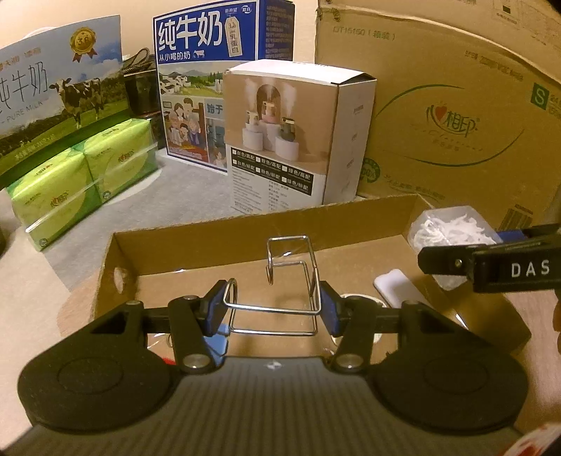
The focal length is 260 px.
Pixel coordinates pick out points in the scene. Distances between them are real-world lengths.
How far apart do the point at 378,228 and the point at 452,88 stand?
0.649 feet

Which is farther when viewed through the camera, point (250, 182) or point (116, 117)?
point (116, 117)

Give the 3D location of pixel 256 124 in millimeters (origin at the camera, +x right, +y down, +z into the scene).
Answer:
(-18, -97, 250)

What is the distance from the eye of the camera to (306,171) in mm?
244

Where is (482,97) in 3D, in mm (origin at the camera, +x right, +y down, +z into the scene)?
(248, -147, 209)

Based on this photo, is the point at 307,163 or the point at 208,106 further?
the point at 208,106

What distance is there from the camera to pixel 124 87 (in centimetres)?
34.7

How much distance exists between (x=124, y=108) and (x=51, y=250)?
262 millimetres

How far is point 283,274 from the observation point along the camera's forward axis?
258 mm

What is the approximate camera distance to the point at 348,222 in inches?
10.60

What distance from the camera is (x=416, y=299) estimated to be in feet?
0.73

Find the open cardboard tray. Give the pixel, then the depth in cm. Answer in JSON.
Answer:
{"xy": [245, 242], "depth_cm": 25.0}

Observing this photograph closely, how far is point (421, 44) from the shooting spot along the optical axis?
216mm

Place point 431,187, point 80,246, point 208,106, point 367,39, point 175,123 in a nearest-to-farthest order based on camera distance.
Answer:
1. point 367,39
2. point 80,246
3. point 431,187
4. point 208,106
5. point 175,123

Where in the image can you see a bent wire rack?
[281,281]

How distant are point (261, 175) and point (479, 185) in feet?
0.95

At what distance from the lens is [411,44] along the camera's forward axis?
0.22 meters

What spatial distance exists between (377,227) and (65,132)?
45.8cm

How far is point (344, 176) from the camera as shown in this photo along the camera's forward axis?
28.5 cm
